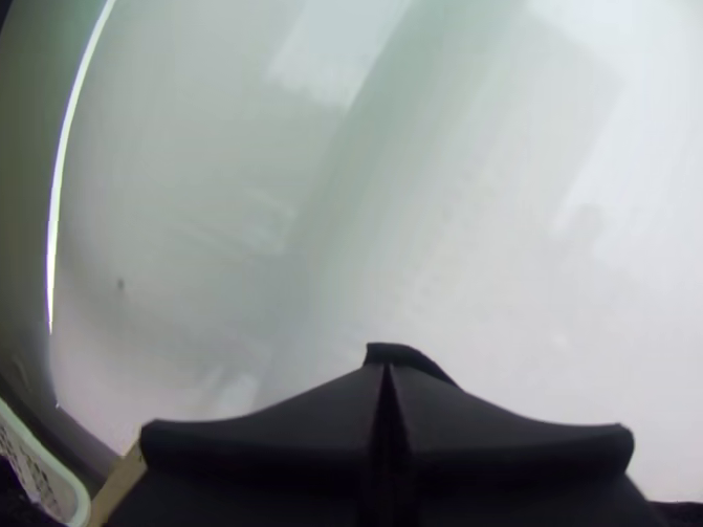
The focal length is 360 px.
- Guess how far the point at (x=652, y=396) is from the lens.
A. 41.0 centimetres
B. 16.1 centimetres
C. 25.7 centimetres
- A. 41.0 centimetres
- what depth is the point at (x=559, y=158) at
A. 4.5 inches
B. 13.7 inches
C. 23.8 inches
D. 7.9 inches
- B. 13.7 inches
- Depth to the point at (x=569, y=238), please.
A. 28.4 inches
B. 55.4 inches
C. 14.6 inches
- C. 14.6 inches
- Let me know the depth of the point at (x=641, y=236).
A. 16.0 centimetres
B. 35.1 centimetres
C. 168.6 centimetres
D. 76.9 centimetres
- B. 35.1 centimetres
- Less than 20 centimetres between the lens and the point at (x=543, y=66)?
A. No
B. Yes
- A. No
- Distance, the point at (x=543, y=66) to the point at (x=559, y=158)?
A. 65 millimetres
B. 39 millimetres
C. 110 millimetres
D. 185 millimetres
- C. 110 millimetres
